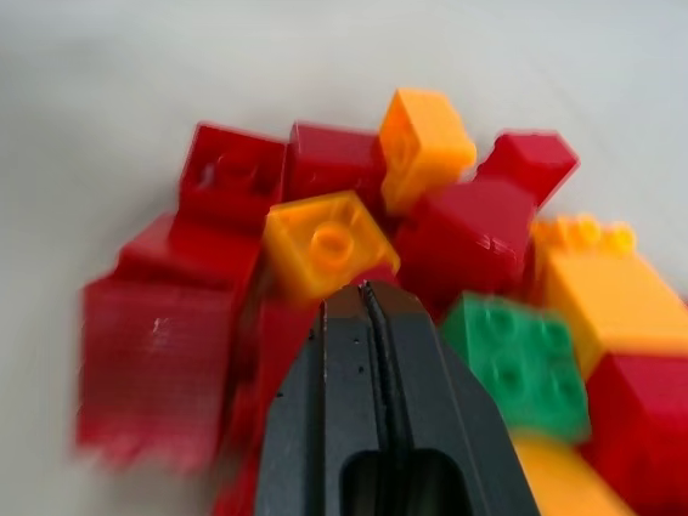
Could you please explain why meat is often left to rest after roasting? Resting lets the juices settle back through the meat, so less is lost when it is carved.
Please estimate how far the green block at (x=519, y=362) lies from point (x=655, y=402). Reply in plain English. The 3D distance between the green block at (x=519, y=362) and point (x=655, y=402) comes to 3.0 cm.
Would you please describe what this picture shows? The picture shows a dark robotic gripper over a pile of red, yellow-orange and green plastic building blocks on a pale surface.
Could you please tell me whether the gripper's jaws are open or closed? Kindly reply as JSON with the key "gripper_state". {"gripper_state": "closed"}
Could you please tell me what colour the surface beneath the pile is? The surface is a pale greyish white.
